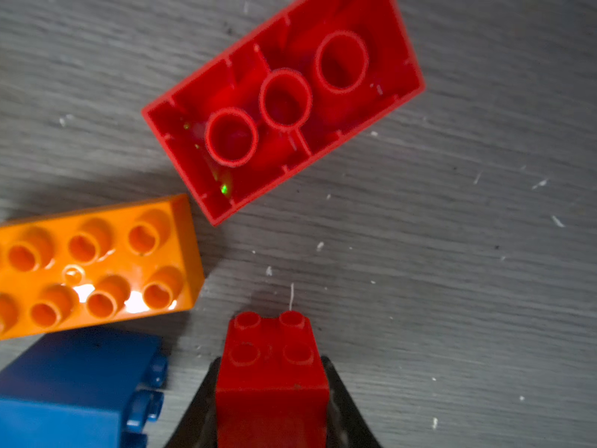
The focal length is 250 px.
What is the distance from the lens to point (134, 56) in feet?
0.230

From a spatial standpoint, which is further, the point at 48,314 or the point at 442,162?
the point at 442,162

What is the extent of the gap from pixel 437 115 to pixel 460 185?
2.5cm

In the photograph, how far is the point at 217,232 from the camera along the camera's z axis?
0.086 m

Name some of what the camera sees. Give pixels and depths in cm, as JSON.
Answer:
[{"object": "orange brick", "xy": [72, 267], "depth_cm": 6.5}, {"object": "upside-down red brick", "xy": [283, 112], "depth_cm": 7.5}, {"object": "blue brick", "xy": [64, 388], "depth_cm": 6.7}, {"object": "small red brick", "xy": [272, 379], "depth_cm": 6.9}]

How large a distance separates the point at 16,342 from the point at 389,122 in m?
0.154

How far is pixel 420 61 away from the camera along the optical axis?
0.273ft

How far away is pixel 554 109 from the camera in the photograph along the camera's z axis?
0.306 feet

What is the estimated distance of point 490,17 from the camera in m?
0.084

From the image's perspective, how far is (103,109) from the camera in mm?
72

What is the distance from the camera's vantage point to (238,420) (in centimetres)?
6.7

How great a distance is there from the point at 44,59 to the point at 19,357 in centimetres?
8.6

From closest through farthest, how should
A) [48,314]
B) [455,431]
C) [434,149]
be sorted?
[48,314] → [434,149] → [455,431]

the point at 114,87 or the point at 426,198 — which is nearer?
the point at 114,87

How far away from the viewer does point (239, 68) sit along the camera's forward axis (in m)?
0.067

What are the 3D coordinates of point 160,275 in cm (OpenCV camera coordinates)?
(-3.9, 1.4, 6.7)

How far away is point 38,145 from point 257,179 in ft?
0.226

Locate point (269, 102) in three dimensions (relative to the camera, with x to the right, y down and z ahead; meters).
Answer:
(-0.009, -0.032, 0.072)
